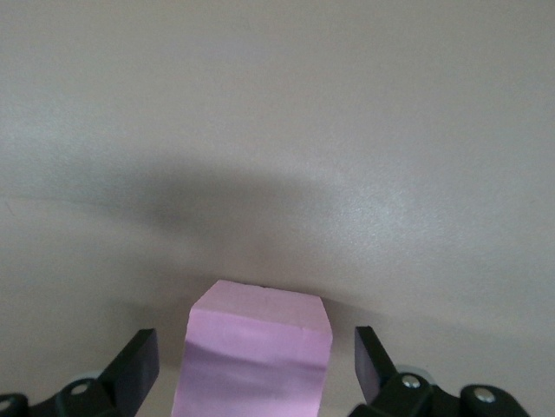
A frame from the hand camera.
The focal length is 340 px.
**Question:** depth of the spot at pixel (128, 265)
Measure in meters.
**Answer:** It's roughly 0.205 m from the lens.

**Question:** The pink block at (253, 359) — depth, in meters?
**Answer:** Approximately 0.146 m.

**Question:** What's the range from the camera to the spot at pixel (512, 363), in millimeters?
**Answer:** I'd estimate 201 mm.

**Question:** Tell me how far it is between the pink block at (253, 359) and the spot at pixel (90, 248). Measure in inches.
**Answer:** Straight line: 5.0 in.

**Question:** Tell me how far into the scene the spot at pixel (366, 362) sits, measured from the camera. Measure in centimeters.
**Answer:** The spot at pixel (366, 362) sits about 12.9 cm away.

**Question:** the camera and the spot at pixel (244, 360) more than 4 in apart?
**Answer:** Yes.

